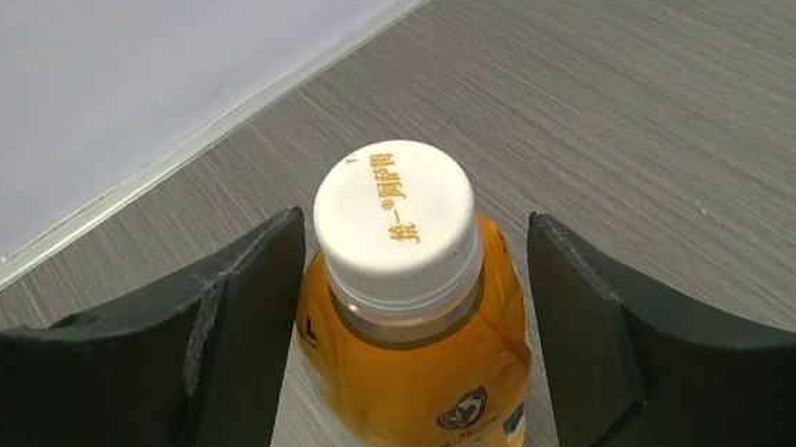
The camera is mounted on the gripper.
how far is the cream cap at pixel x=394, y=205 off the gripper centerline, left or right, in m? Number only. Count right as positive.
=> -0.002
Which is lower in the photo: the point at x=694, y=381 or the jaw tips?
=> the point at x=694, y=381
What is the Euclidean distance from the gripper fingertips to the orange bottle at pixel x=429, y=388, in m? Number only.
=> 0.047
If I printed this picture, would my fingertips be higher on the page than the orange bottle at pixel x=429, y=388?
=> yes
